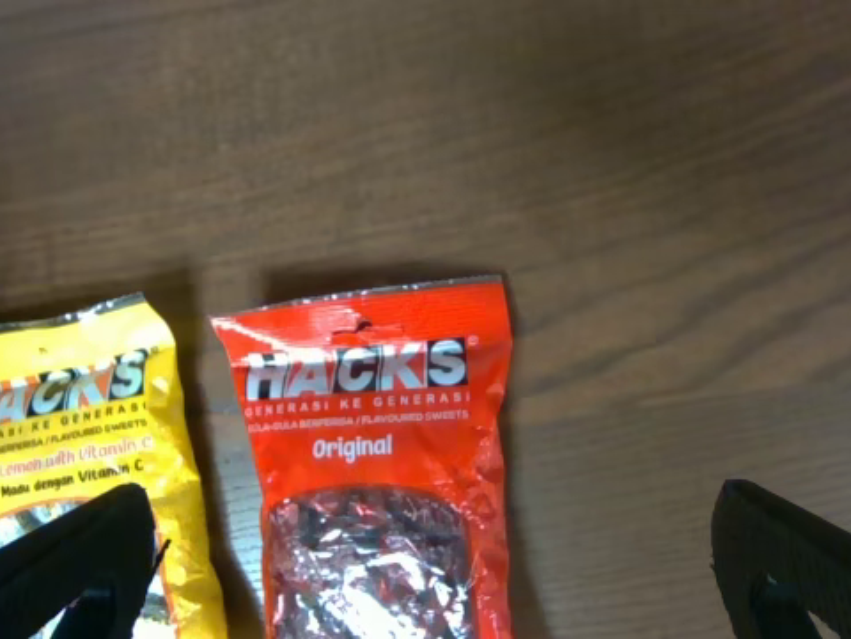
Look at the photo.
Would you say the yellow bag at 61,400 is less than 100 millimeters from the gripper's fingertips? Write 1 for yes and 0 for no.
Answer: 0
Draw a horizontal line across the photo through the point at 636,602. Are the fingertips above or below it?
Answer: above
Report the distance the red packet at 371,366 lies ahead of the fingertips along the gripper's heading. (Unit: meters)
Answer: 0.122 meters
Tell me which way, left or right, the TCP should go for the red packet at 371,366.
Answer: left
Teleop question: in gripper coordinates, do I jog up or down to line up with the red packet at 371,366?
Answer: down
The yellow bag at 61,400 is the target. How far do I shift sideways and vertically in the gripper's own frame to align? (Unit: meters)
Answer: 0.149 meters to the left, 0.057 meters down
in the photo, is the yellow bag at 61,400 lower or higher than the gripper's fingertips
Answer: higher
